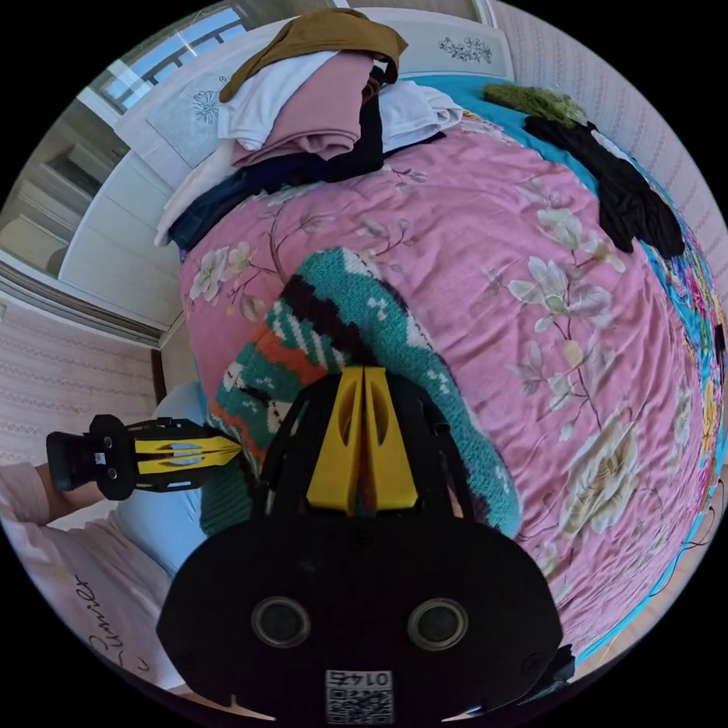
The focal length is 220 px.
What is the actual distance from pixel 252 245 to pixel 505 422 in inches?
15.82

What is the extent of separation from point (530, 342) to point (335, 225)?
27.3cm

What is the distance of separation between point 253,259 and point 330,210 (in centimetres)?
13.3

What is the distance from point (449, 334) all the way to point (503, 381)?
0.070 meters

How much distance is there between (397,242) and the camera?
231 millimetres

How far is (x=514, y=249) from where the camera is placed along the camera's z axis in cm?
20.4

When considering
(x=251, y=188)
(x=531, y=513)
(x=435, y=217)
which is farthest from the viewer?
(x=251, y=188)

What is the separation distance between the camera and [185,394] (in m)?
0.303

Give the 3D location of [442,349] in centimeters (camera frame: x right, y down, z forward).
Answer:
(7.4, -1.4, 20.0)

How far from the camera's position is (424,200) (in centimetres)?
23.9

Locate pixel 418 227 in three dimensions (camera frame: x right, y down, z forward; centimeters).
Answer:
(6.7, -16.4, 23.0)

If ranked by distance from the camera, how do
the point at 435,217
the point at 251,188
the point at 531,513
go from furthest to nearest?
the point at 251,188 → the point at 435,217 → the point at 531,513

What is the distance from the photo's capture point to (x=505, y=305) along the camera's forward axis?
0.198 m

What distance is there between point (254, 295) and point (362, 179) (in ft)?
0.809

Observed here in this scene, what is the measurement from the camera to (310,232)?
0.859ft

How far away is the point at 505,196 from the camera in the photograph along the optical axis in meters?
0.215

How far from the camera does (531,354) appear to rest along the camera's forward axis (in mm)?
186

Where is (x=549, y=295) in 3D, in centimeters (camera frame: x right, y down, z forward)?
(21.1, -7.9, 18.8)

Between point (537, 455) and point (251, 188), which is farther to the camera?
point (251, 188)

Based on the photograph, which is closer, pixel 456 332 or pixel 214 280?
pixel 456 332

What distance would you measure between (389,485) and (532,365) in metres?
0.208

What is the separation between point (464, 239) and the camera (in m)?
0.217

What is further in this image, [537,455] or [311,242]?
[311,242]
